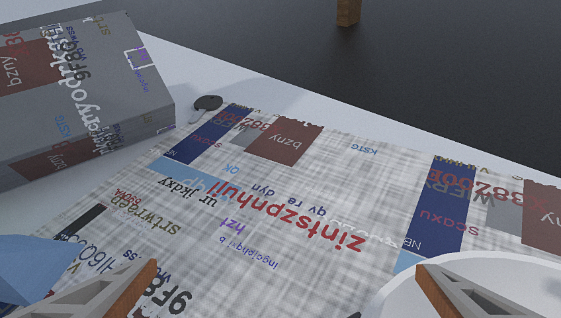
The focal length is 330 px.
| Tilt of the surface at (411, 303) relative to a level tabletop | 63 deg |
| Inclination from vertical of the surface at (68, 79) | 55 deg |
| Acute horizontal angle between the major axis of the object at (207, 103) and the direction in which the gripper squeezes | 75 deg |
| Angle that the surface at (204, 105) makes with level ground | 1 deg |
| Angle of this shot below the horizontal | 39 deg |
